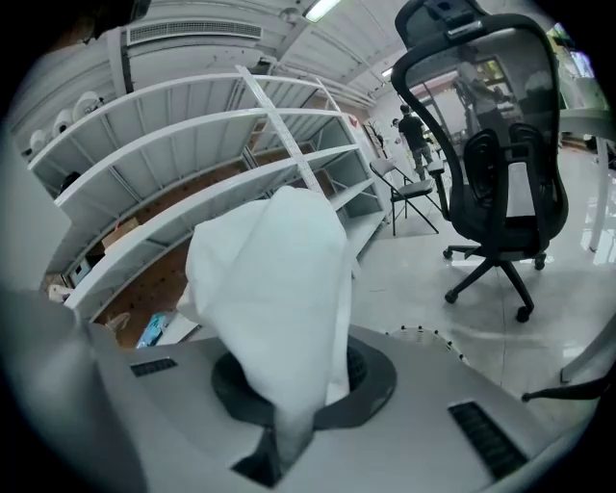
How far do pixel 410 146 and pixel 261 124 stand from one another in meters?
2.636

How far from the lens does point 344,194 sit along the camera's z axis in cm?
144.4

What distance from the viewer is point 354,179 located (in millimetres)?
1725

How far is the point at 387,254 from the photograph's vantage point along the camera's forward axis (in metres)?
1.186

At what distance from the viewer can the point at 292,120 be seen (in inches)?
42.67

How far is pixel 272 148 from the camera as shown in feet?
4.576

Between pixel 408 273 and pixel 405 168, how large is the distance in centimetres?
361.4

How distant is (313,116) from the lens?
1.146 meters

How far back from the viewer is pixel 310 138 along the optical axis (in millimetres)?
1654

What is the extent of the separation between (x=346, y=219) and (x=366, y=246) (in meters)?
0.684

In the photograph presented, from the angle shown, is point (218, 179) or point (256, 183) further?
point (218, 179)

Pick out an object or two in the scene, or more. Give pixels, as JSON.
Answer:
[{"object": "black office chair", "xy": [500, 163]}, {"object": "white garment", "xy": [273, 288]}]

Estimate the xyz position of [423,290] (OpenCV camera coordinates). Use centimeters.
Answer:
(66.7, 25.7, 70.2)

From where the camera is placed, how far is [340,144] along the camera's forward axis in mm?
1572

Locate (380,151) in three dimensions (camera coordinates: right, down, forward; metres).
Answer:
(1.740, -2.298, 2.946)

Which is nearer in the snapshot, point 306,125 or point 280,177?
point 280,177

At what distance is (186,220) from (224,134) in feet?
2.073

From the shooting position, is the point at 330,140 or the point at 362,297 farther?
the point at 330,140
